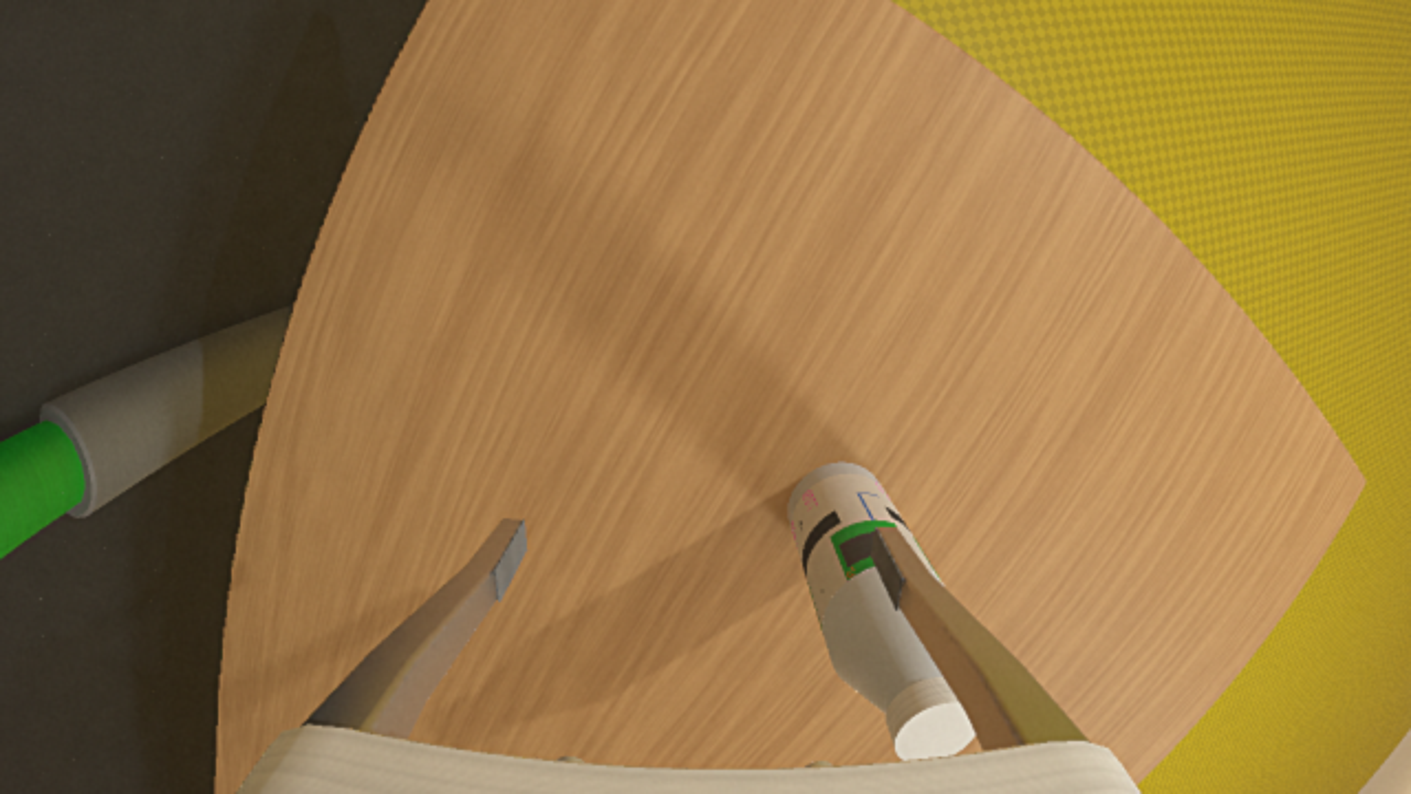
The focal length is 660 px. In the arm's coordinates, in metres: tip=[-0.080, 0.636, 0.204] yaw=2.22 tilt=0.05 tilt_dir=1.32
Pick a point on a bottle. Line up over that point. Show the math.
Bottle: at (865, 614)
Going straight down, the gripper lands at: (693, 390)
Gap right in the image ≈ 0.063 m
Gap up in the image ≈ -0.046 m
Image right, in the arm's axes = (cos(yaw), sin(yaw)) = (cos(2.22), sin(2.22)) = (-0.605, 0.797)
Image up, in the arm's axes = (-sin(yaw), cos(yaw)) = (-0.797, -0.605)
Move = gap right × image right + gap up × image up = 0.063 × (-0.605, 0.797) + (-0.046) × (-0.797, -0.605) = (-0.001, 0.078) m
Goal = tip + move = (-0.080, 0.636) + (-0.001, 0.078) = (-0.081, 0.714) m
Distance to move = √((-0.001)² + 0.078²) = 0.078 m
Already lined up (within 0.02 m)? 0.078 ≥ 0.02, so no
